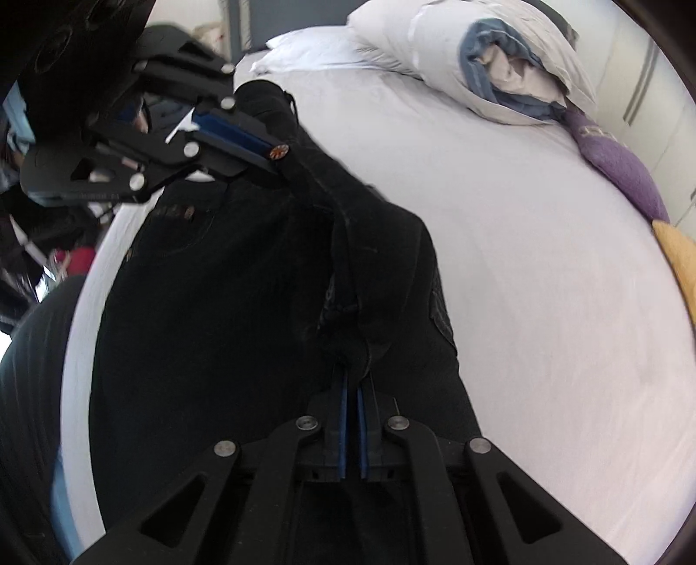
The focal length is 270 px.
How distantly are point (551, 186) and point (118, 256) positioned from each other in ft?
2.00

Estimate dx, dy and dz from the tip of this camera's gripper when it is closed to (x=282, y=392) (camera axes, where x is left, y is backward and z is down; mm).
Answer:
(43, -31, 24)

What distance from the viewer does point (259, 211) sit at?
237mm

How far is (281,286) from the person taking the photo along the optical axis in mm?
201

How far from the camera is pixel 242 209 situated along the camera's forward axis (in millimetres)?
238

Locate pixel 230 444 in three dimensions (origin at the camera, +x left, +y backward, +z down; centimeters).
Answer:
(3.3, -6.3, 4.2)

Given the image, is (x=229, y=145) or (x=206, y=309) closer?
(x=229, y=145)

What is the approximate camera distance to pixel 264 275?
20.5cm

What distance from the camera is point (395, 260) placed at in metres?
0.12

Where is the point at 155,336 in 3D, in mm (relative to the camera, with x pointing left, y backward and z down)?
(156, -175, 31)

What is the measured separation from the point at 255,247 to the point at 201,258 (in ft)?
0.17

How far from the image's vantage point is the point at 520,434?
0.474 feet

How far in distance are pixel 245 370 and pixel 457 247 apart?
0.674 feet

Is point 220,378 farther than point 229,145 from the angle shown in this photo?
Yes

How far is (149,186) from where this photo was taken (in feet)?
0.31

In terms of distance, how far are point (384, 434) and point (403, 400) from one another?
6.5cm

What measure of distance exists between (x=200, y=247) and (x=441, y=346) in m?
0.22

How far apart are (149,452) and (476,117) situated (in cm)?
70.1

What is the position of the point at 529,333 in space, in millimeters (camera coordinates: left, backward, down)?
(-154, -186, 30)

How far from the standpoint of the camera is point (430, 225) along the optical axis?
0.24 metres

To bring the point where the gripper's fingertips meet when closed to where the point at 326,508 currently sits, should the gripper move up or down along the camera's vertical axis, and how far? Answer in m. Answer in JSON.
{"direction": "down", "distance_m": 0.071}

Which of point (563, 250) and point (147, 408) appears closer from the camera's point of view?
point (147, 408)

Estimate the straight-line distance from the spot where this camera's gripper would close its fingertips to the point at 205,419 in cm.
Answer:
10.8

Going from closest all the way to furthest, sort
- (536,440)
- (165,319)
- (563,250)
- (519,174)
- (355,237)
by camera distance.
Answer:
(355,237), (536,440), (165,319), (563,250), (519,174)

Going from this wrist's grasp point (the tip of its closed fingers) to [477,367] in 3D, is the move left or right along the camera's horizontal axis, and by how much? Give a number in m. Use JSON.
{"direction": "right", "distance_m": 0.094}

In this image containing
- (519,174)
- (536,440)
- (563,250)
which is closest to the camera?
(536,440)

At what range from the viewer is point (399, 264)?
116 mm
